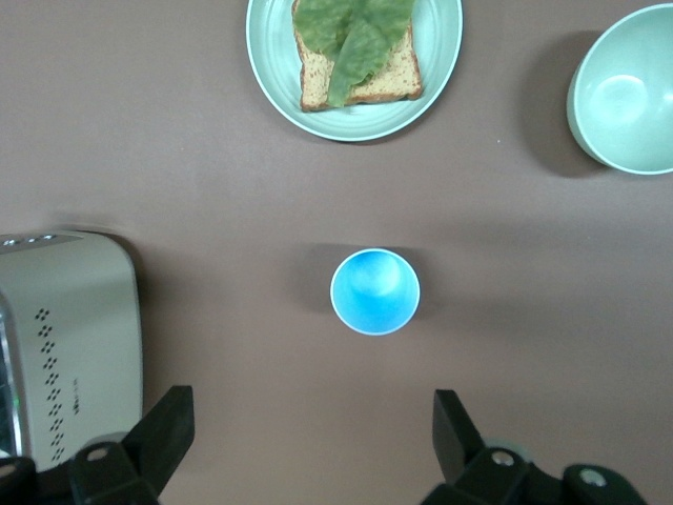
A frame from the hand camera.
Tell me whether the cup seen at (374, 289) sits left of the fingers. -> no
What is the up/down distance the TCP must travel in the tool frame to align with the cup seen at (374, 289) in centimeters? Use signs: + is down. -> -0.3
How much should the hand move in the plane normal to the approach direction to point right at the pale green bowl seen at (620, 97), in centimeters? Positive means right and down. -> 27.4, -19.3
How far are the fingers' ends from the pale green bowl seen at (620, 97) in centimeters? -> 40.9
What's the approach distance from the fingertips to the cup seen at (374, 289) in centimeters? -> 27.3
